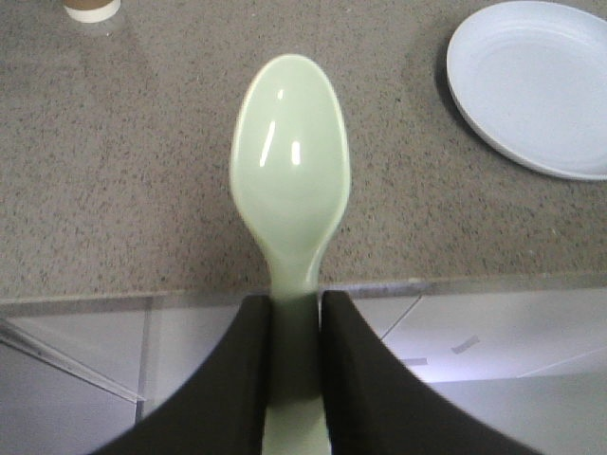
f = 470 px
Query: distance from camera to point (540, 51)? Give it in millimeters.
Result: 506 mm
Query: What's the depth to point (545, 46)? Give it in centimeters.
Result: 51 cm
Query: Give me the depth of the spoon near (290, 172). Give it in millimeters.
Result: 145 mm
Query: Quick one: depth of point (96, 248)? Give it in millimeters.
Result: 380 mm
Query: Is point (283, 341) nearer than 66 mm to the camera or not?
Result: Nope
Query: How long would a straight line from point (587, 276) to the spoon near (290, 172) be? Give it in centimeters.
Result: 36 cm
